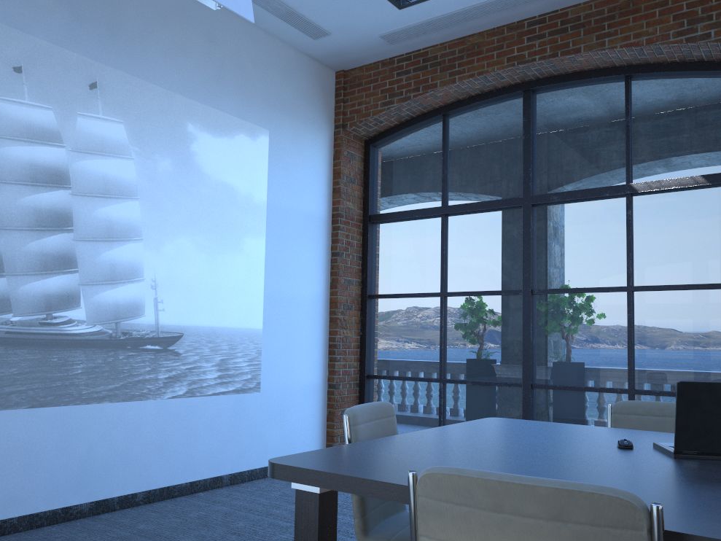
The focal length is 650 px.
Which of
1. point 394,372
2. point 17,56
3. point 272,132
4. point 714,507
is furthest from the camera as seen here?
point 394,372

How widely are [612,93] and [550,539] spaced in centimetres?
502

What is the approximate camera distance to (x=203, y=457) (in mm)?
5103

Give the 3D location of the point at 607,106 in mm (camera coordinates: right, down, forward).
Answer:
(2111, -1402, 5567)

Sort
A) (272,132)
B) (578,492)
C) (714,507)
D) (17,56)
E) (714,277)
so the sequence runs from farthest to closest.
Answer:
(272,132), (714,277), (17,56), (714,507), (578,492)

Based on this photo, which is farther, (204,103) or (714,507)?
(204,103)

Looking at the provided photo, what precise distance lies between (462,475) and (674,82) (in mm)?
4905

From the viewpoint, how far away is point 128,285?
464 cm

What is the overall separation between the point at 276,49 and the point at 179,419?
11.3ft

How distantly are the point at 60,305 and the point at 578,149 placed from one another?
4.32m

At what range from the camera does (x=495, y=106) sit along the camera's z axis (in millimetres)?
6192

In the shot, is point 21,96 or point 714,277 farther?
point 714,277

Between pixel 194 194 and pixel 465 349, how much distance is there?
2.84 meters

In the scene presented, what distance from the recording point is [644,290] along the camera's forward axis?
17.0 ft

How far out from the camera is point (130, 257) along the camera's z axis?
4662 mm

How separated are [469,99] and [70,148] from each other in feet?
11.9

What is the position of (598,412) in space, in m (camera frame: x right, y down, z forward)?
(1.98, 1.18, 5.33)

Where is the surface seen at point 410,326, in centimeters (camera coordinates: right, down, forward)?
(51, 56, 648)

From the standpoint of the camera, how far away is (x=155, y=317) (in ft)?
15.8

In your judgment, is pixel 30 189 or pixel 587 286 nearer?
pixel 30 189

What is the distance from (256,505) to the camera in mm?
4670

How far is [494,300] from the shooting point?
235 inches

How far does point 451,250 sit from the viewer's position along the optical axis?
248 inches
